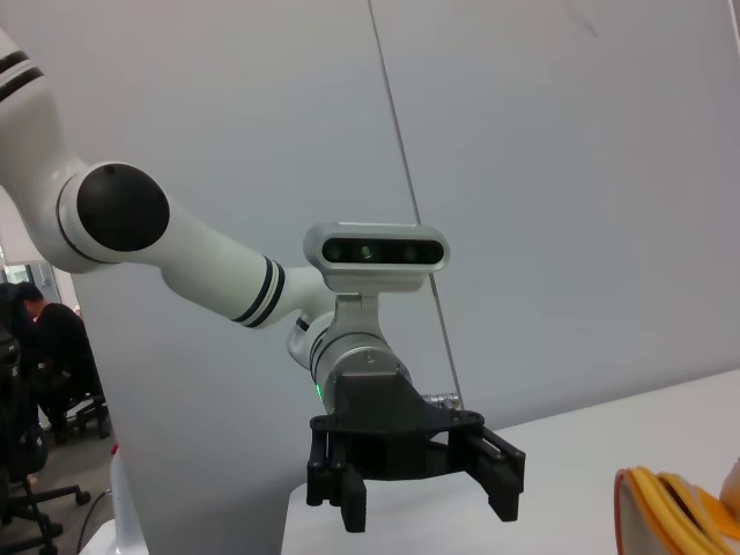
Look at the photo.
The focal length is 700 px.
The distance from the camera to the spot at [701, 167] is 32.7 inches.
The spot at [400, 466] appears at a camera distance of 14.1 inches.
From the lens, the spot at [401, 112] is about 32.1 inches away.
The spot at [547, 108] lies at roughly 32.3 inches from the camera.
From where the picture was taken, the spot at [135, 53] is about 31.3 inches away.
The distance between the lens and the spot at [512, 374] is 33.2 inches.
